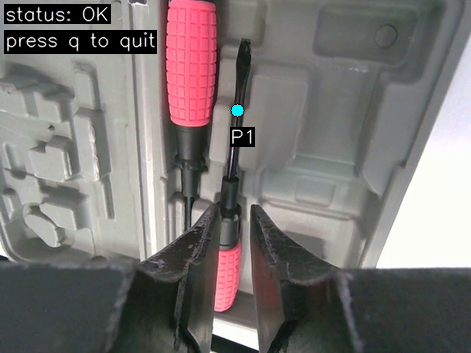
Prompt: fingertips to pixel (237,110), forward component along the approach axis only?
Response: 2.5 cm

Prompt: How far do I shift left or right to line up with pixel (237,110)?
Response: Right by 0.2 cm

